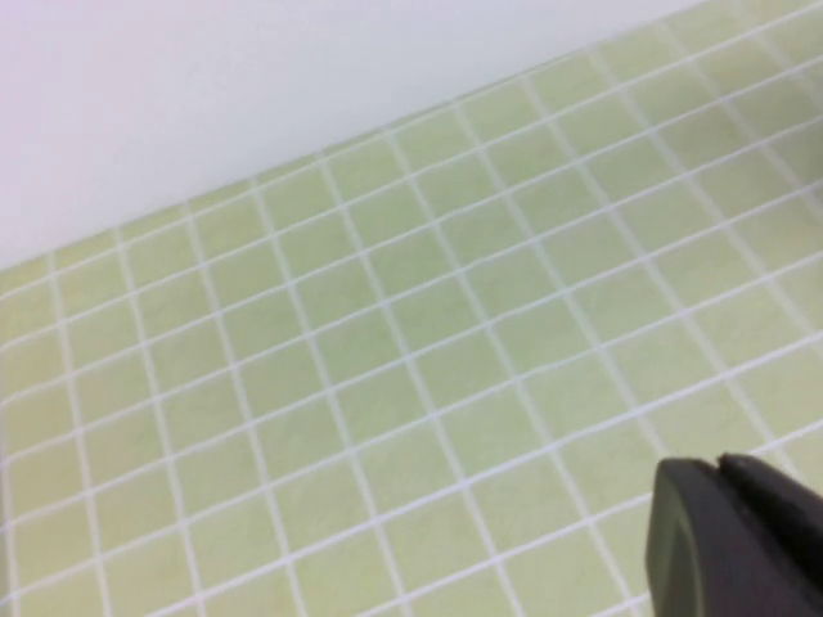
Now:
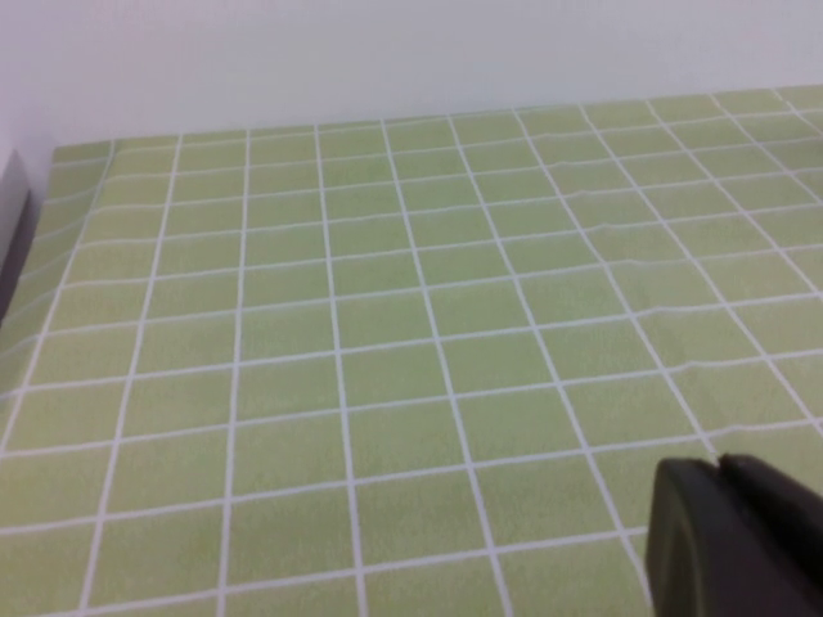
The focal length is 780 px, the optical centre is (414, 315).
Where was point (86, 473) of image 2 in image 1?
out of view
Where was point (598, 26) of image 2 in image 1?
[452, 23]
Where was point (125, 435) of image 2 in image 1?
out of view
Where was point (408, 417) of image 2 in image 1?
out of view
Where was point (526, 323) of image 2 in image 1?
[451, 481]
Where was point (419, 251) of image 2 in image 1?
[332, 393]
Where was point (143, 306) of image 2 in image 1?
[87, 542]
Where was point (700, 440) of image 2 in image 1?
[626, 607]
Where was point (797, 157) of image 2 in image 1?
[687, 145]
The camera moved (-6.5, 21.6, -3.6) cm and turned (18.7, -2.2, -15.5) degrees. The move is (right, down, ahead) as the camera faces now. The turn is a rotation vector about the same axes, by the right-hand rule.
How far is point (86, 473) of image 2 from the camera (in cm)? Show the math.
Match in image 1: out of view, so can't triangulate
Estimated depth ≈ 33.3 cm
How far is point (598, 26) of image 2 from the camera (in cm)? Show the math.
Match in image 1: (452, 23)
Lens distortion: small
Corrected for the turn = (452, 23) rotated by (-18.7, 2.2, 15.5) degrees = (518, 310)
Shift in y = 310 - 26 = 284 px
Pixels from centre = 310 - 315 = -5 px
Depth = (focal length * move down - pixels from centre * move ahead) / shift = (780 * 21.6 - (-5) * (-3.6)) / 284 = (16848 - 18) / 284 = 16830 / 284 = 59.3 cm
